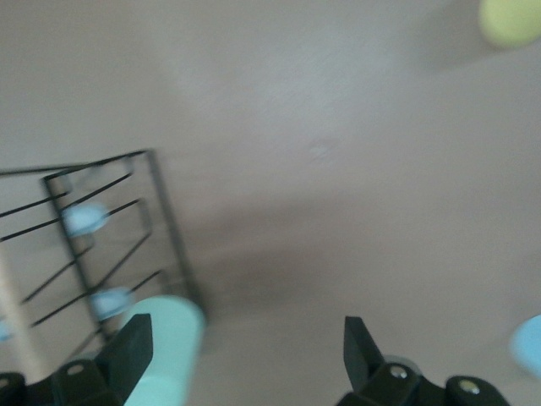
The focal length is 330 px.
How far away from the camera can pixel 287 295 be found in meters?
0.399

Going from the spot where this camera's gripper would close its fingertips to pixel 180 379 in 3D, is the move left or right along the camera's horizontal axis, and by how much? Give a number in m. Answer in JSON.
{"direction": "left", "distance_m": 0.066}

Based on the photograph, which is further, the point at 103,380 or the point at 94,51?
the point at 94,51

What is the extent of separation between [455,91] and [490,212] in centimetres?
14.4

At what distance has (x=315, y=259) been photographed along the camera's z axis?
1.278ft

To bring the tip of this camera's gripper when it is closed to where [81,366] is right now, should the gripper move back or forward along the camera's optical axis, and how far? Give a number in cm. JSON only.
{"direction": "back", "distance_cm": 5.7}

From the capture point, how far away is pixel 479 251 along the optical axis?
0.382 meters

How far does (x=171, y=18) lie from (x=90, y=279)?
12.61 inches

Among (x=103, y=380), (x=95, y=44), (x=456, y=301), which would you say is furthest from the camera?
(x=456, y=301)

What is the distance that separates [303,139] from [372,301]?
0.211 meters

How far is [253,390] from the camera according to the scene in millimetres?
423

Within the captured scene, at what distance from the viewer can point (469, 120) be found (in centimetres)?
35.7

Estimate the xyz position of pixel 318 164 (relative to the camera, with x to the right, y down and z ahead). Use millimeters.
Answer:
(52, -45, 371)

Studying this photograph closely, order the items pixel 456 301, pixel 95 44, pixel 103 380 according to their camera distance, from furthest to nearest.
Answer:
pixel 456 301, pixel 95 44, pixel 103 380

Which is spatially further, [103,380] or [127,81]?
[127,81]

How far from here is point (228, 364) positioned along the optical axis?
0.418 metres

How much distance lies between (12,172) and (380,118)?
0.430 meters

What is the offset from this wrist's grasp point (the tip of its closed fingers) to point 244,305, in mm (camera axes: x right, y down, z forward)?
(-24, 65, 239)

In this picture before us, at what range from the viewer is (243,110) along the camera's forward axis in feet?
1.190

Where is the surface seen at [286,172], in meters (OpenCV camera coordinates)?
(0.015, -0.037, 0.373)

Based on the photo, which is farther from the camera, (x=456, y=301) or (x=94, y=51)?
(x=456, y=301)

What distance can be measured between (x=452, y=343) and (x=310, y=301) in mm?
186

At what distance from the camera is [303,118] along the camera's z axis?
14.26 inches

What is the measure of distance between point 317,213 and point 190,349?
19.5cm

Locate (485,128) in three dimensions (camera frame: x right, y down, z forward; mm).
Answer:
(235, -83, 358)

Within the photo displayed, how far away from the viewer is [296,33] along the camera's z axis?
34.7 centimetres

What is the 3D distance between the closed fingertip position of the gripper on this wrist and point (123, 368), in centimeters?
6.2
